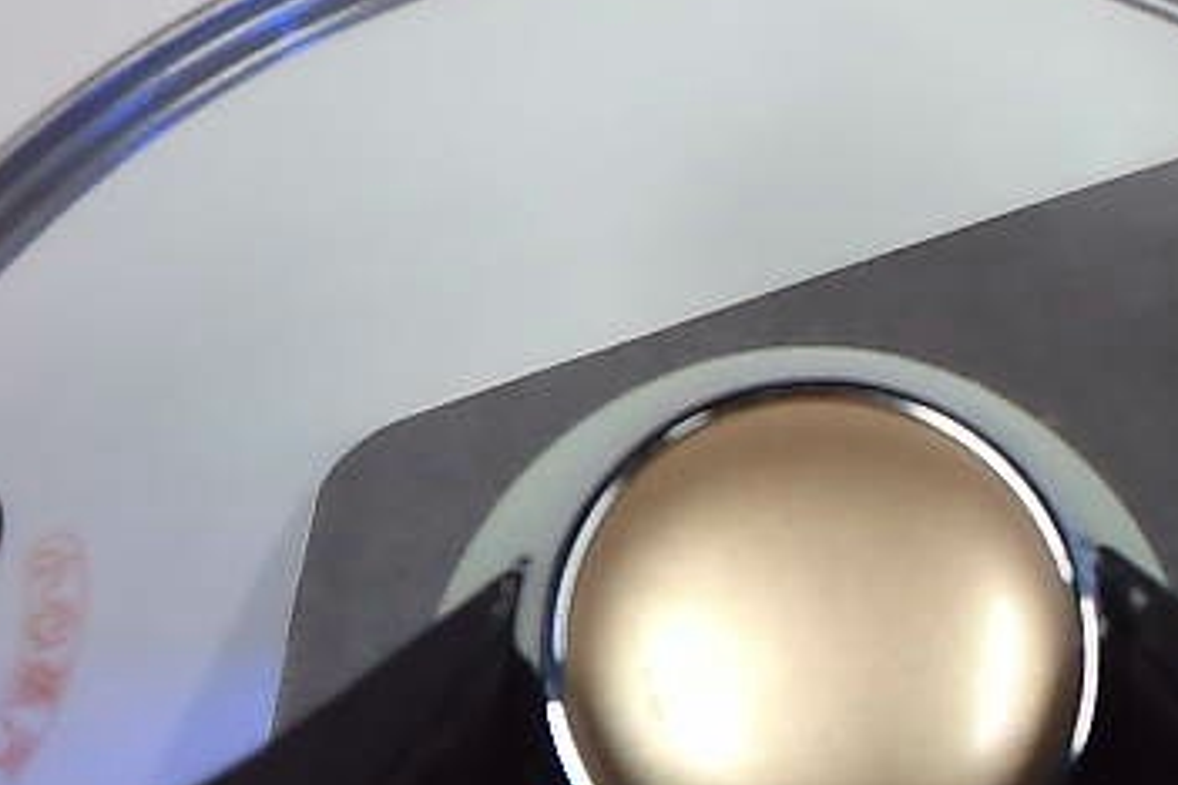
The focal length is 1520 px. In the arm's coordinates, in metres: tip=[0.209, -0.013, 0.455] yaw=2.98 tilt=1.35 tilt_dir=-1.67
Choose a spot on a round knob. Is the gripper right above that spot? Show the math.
Round knob: pixel (817, 659)
Spot straight below the gripper: (816, 601)
Offset right in the picture: about 0.005 m
Offset up in the picture: about -0.024 m
Picture right, in the arm's axes = (cos(yaw), sin(yaw)) = (cos(2.98), sin(2.98)) = (-0.987, 0.161)
Picture up, in the arm's axes = (-sin(yaw), cos(yaw)) = (-0.161, -0.987)
Move = offset right * picture right + offset up * picture up = 0.005 * (-0.987, 0.161) + (-0.024) * (-0.161, -0.987) = (-0.001, 0.024) m
Goal = tip + move = (0.209, -0.013) + (-0.001, 0.024) = (0.208, 0.011) m
Length of the move = sqrt((-0.001)^2 + 0.024^2) = 0.024 m
Lined up (within 0.02 m)? 0.024 >= 0.02, so no
